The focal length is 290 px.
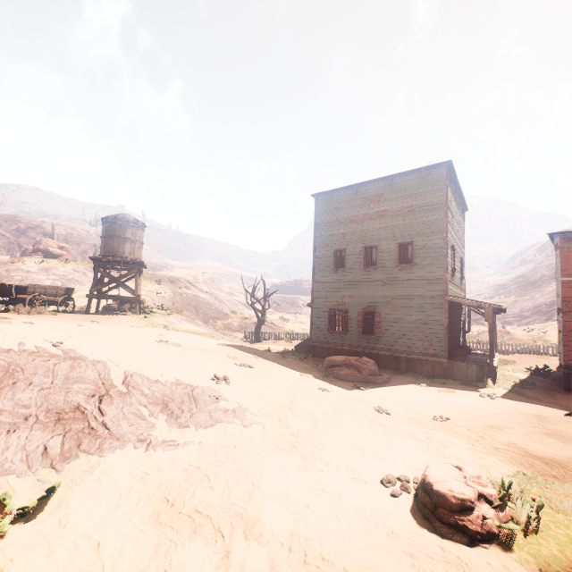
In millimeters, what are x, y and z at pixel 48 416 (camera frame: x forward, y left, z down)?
(5586, 4635, 2557)

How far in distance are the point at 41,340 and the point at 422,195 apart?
17125mm

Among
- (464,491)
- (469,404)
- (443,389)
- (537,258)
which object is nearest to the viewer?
(464,491)

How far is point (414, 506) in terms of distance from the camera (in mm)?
4672

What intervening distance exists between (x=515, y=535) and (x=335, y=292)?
571 inches

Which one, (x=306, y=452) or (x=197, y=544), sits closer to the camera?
(x=197, y=544)

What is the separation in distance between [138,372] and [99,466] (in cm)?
243

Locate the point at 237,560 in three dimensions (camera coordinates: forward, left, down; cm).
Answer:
(352, 60, 338)

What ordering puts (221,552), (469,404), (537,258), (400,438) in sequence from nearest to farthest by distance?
(221,552), (400,438), (469,404), (537,258)

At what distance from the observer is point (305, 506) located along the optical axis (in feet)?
15.0

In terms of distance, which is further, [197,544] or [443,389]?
[443,389]

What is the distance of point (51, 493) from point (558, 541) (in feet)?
24.1

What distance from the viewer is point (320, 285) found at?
19.0 metres

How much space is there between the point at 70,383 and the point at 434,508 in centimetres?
734

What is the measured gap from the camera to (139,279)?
65.0 ft

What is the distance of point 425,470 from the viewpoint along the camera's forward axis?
4773 millimetres

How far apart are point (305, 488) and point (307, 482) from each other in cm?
18

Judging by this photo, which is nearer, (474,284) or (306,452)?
(306,452)

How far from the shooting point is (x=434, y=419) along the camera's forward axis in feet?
28.6

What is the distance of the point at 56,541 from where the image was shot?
3.70 meters

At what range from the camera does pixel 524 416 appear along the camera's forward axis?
9070mm

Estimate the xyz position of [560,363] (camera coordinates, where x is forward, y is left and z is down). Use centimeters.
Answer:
(1273, -1224, 344)

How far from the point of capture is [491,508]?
14.1 feet
